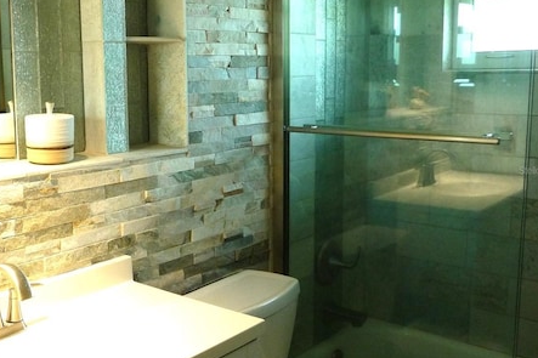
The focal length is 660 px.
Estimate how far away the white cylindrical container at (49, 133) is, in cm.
177.7
